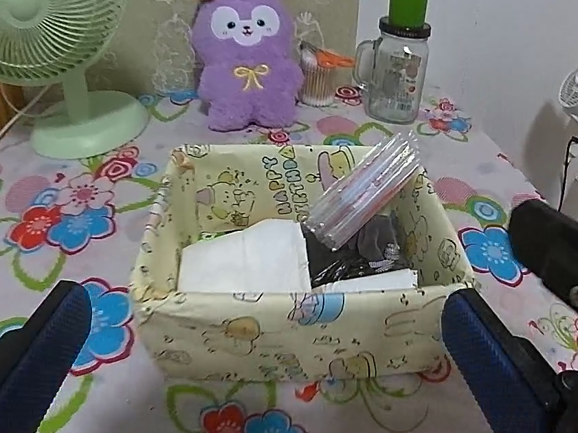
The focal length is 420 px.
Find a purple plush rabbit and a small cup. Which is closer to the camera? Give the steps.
Purple plush rabbit: pixel (247, 62), depth ~ 52.4 cm
Small cup: pixel (319, 80), depth ~ 59.3 cm
Comparison: 52.4 < 59.3
Answer: purple plush rabbit
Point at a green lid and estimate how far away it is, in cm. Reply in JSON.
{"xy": [409, 7], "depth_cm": 49.5}
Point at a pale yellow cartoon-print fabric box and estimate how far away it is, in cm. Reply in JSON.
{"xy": [302, 337], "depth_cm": 22.2}
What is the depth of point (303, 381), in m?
0.261
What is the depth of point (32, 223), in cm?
39.3
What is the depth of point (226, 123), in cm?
54.3
